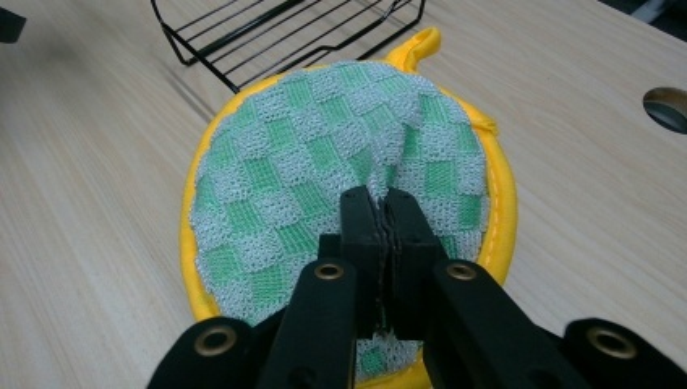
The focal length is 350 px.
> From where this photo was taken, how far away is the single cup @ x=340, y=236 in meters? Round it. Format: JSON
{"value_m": null}
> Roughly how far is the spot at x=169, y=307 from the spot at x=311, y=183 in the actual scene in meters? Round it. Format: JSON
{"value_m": 0.14}
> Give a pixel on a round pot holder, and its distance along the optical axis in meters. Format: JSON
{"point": [308, 153], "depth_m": 0.14}
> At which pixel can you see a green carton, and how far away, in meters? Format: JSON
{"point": null, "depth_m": null}
